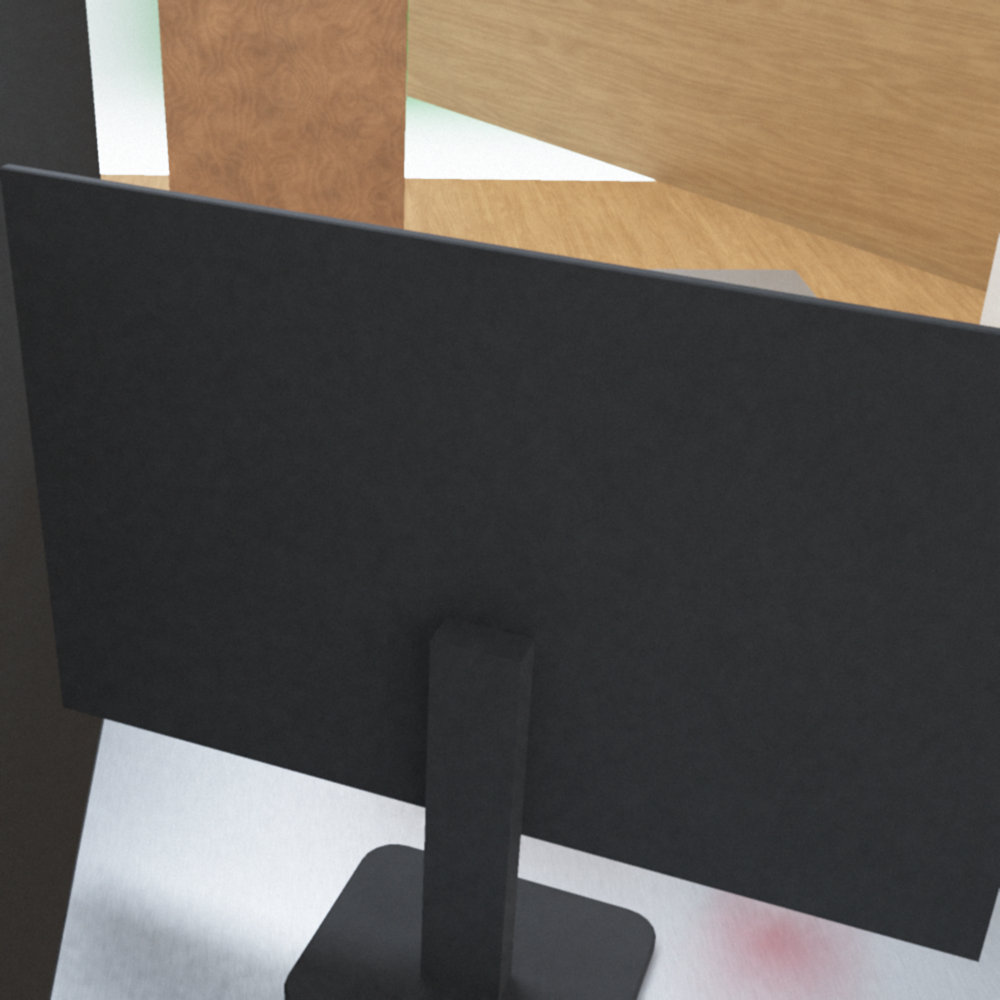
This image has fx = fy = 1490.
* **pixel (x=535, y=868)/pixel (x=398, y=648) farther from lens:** Pixel (x=535, y=868)
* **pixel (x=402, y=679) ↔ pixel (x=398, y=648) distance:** 22mm
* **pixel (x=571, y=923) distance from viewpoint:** 1034mm
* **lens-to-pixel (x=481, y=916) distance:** 940mm
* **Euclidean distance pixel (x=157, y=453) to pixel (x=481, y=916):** 353mm
